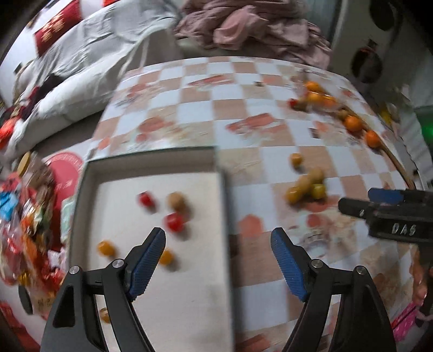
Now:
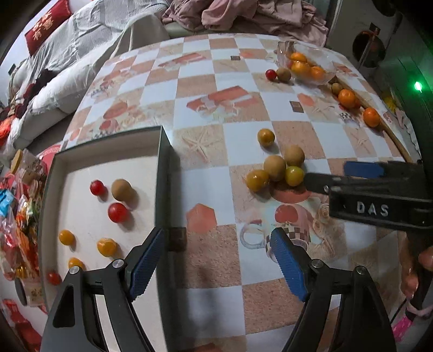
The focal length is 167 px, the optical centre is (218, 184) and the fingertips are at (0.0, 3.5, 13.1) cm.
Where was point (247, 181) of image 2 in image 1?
[285, 195]
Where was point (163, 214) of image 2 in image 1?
[226, 224]
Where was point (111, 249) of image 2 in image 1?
[170, 258]
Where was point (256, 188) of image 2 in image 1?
[293, 201]
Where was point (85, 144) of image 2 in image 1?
[131, 155]
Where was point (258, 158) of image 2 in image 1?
[291, 177]
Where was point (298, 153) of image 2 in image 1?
[320, 173]
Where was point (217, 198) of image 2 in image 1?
[262, 209]
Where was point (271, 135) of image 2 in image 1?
[300, 158]
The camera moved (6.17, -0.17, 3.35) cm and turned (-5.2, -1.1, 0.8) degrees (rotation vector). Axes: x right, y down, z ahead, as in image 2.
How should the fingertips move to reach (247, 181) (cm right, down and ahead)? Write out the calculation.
Same point in image 1: (285, 195)
Lens distortion: too large to triangulate
Depth ~ 16.3 cm
Right of the camera = (x - centre x) * depth / focal length = (247 - 218) * 16.3 / 167 = 2.8 cm
Down from the camera = (y - centre y) * depth / focal length = (181 - 184) * 16.3 / 167 = -0.3 cm
From the fingertips = (right, down, depth) - fingertips = (2.8, -0.3, 16.3) - (0.0, 3.5, 13.1) = (2.8, -3.8, 3.2) cm
Between the fingers? no
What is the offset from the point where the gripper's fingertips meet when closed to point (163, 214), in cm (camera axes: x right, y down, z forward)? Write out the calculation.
Same point in image 1: (226, 224)
Lens distortion: small
Corrected for the turn = (226, 224) rotated by (5.2, 1.1, -0.8) degrees = (229, 208)
Parallax in x = 229 - 163 = 66 px
Pixels from centre = 229 - 218 = 11 px
Depth = (focal length * move right - pixels from centre * move ahead) / parallax = (167 * 6.17 - 11 * 3.35) / 66 = (1030.39 - 36.85) / 66 = 993.54 / 66 = 15.1 cm
Right of the camera ~ -5.2 cm
Down from the camera ~ 2.8 cm
From the fingertips = (right, down, depth) - fingertips = (-5.2, 2.8, 15.1) - (0.0, 3.5, 13.1) = (-5.2, -0.7, 2.0) cm
Between the fingers? no
